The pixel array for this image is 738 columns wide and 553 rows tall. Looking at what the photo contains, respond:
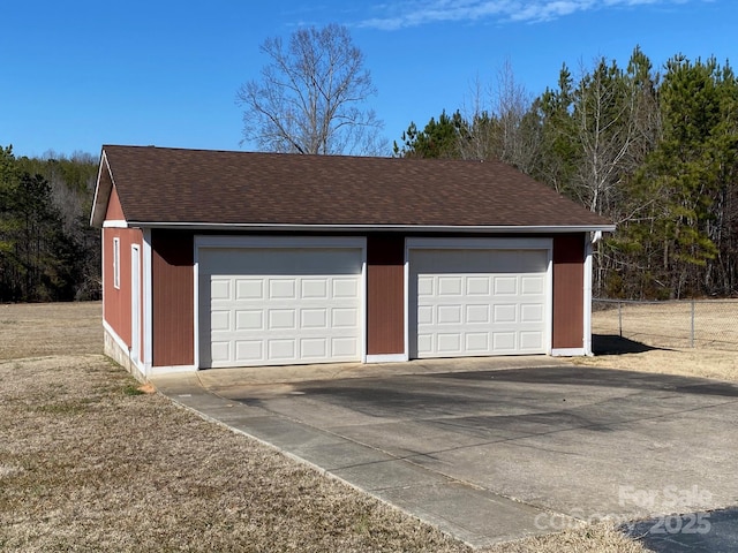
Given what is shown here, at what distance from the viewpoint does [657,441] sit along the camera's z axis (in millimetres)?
8570

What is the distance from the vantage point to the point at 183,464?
7.68 meters

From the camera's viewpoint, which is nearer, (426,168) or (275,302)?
(275,302)

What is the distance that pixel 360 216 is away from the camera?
1496 cm

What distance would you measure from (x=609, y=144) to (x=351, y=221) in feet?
69.6

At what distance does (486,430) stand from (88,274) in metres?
42.4

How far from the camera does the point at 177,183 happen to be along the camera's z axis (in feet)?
50.3

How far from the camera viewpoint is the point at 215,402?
11172 mm

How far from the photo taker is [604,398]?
11.5 meters

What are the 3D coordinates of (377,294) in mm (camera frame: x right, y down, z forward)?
(162, 335, 15102)

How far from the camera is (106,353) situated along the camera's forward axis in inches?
784

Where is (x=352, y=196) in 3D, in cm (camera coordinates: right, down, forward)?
(-33, -160, 1605)

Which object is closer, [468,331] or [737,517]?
[737,517]

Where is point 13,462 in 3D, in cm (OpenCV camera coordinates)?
(-353, 185, 799)

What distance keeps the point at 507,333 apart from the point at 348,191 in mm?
4274

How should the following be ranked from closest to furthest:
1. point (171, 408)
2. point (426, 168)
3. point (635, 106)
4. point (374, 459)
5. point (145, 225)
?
point (374, 459) → point (171, 408) → point (145, 225) → point (426, 168) → point (635, 106)

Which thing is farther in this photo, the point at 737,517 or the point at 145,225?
the point at 145,225

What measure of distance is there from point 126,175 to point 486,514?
1147 centimetres

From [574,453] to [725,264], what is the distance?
3252cm

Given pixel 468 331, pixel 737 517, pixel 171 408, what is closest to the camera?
pixel 737 517

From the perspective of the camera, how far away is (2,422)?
10.3 meters

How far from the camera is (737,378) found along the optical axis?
13562mm

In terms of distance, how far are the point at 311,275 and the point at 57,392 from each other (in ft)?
15.6
